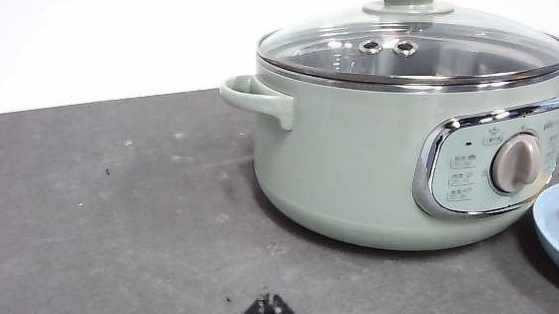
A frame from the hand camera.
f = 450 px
Question: Edge to edge, how wide is the knob at (515, 168) in cm? Just the number.
Answer: 3.2

Question: distance camera the knob at (515, 168)
[cm] Just the number.
Answer: 29.2

